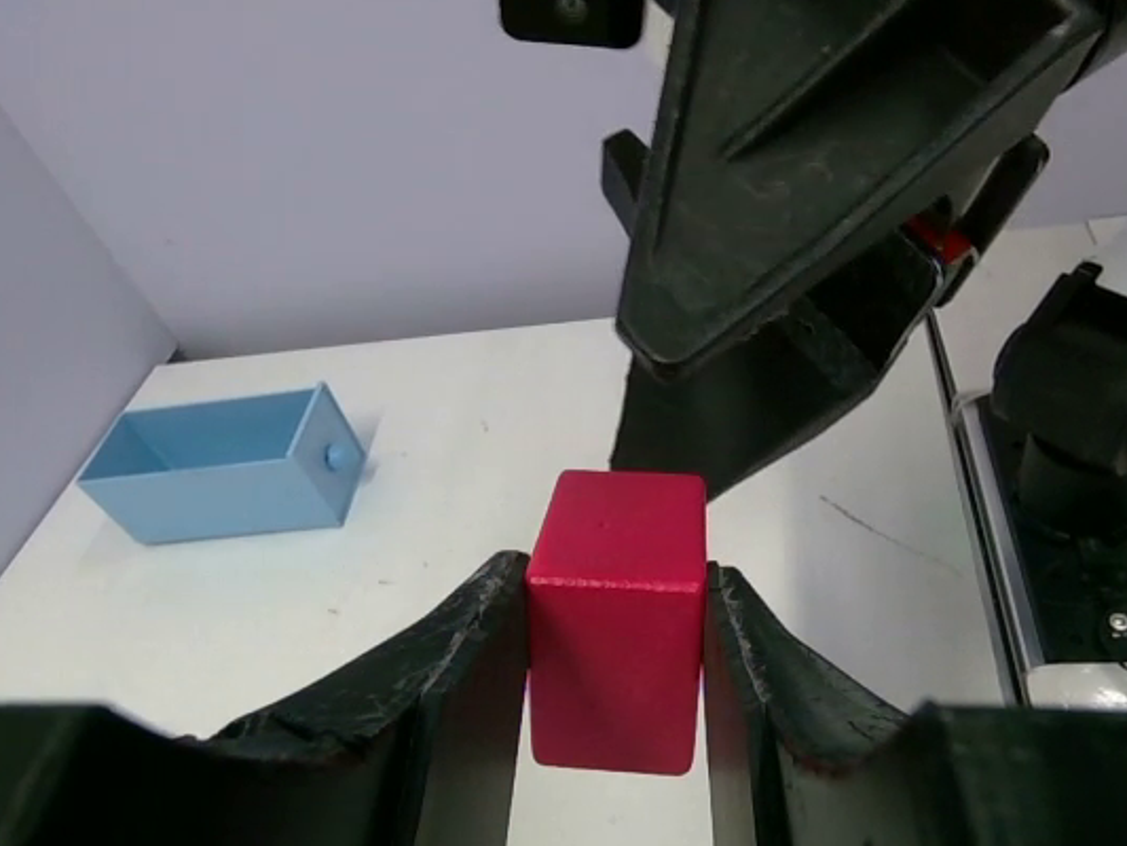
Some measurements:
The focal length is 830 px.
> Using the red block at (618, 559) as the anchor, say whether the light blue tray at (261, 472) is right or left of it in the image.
left
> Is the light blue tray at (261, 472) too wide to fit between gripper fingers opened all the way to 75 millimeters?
yes
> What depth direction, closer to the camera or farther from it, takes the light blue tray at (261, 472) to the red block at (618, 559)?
closer
